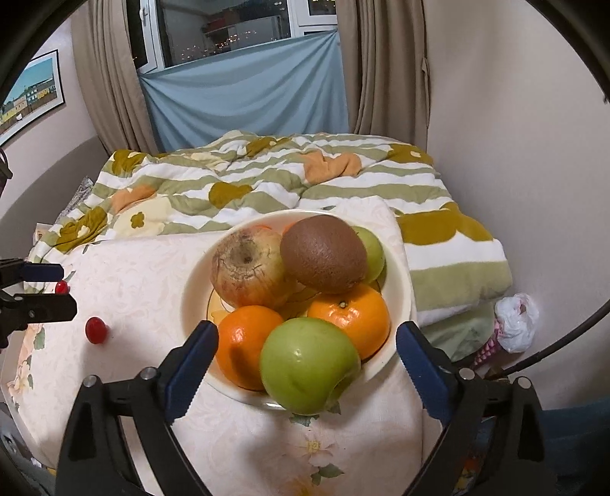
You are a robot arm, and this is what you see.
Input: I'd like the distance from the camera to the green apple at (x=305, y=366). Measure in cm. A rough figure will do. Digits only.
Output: 10
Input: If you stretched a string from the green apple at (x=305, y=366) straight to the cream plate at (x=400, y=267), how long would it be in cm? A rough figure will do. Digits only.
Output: 13
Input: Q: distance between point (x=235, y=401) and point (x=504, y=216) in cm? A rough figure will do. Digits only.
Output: 81
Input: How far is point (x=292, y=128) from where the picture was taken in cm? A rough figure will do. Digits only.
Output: 130
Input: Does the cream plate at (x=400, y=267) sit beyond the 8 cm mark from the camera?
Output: yes
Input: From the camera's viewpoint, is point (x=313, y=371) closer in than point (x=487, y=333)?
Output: yes
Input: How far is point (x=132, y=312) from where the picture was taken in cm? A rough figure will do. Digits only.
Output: 22
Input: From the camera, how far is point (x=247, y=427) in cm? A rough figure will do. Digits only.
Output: 14
